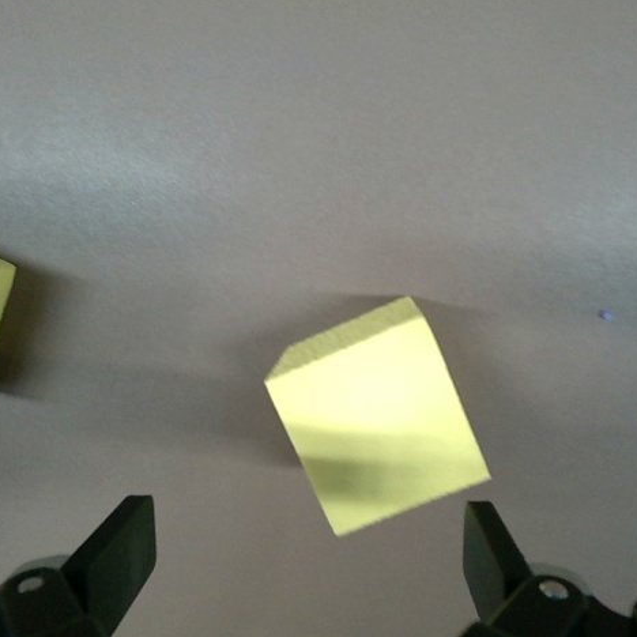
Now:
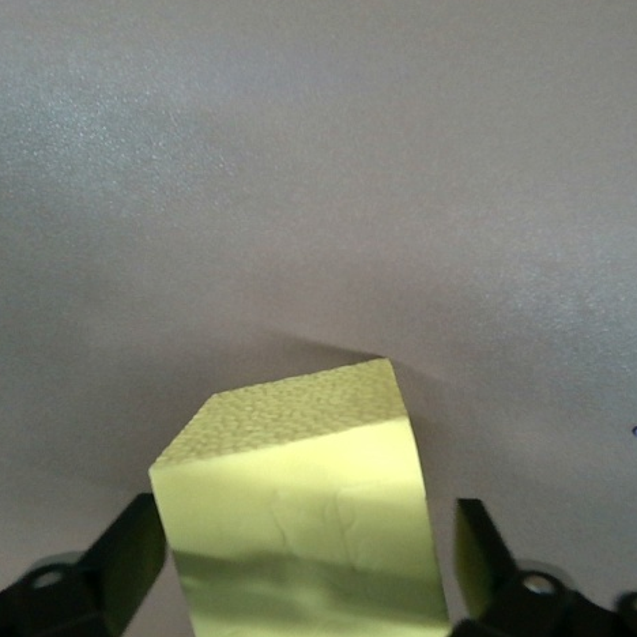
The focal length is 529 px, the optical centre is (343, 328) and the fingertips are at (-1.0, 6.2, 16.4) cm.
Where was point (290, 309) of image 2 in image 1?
[330, 274]
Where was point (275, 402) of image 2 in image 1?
[334, 336]
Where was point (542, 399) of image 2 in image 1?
[525, 303]
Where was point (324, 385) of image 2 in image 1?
[366, 320]
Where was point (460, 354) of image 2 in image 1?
[458, 282]
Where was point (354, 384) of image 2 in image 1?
[386, 313]
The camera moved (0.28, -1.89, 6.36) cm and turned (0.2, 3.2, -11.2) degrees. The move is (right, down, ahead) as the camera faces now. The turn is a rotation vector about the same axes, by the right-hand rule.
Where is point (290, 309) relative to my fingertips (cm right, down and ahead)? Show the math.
In image 1: (330, 274)
Lens distortion: small
Without the rotation = (330, 274) rotated by (-0.2, -3.2, 11.2) degrees = (311, 271)
Disparity in y = 271 − 309 = -38 px
Pixels from centre = 271 − 328 = -57 px
Depth = (focal length × move down − pixels from centre × move ahead) ÷ disparity = (529 × (-1.89) − (-57) × 6.36) ÷ (-38) = (-999.81 − (-362.52)) ÷ (-38) = -637.29 ÷ (-38) = 16.8 cm
Right of the camera = (x − centre x) × depth ÷ focal length = (290 − 343) × 16.8 ÷ 529 = -1.7 cm
Down from the camera = (y − centre y) × depth ÷ focal length = (309 − 328) × 16.8 ÷ 529 = -0.6 cm
Offset = (right, down, depth) − fingertips = (-1.7, -0.6, 16.8) − (-1.0, 6.2, 16.4) = (-0.7, -6.8, 0.4) cm
If I closed now, would that point be between the fingertips? no
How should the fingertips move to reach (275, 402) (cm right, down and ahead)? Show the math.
In image 1: (334, 336)
Lens distortion: small
Without the rotation = (334, 336) rotated by (-0.2, -3.2, 11.2) degrees = (303, 333)
Disparity in y = 333 − 402 = -69 px
Pixels from centre = 333 − 328 = 5 px
Depth = (focal length × move down − pixels from centre × move ahead) ÷ disparity = (529 × (-1.89) − 5 × 6.36) ÷ (-69) = (-999.81 − 31.8) ÷ (-69) = -1031.61 ÷ (-69) = 15.0 cm
Right of the camera = (x − centre x) × depth ÷ focal length = (275 − 343) × 15.0 ÷ 529 = -1.9 cm
Down from the camera = (y − centre y) × depth ÷ focal length = (402 − 328) × 15.0 ÷ 529 = 2.1 cm
Offset = (right, down, depth) − fingertips = (-1.9, 2.1, 15.0) − (-1.0, 6.2, 16.4) = (-0.9, -4.1, -1.4) cm
If I closed now, would that point be between the fingertips? no
